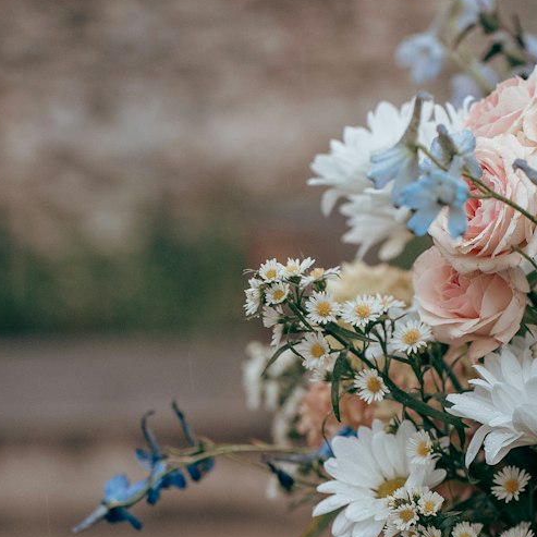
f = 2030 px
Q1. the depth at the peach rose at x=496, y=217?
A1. Depth: 78.0 centimeters.

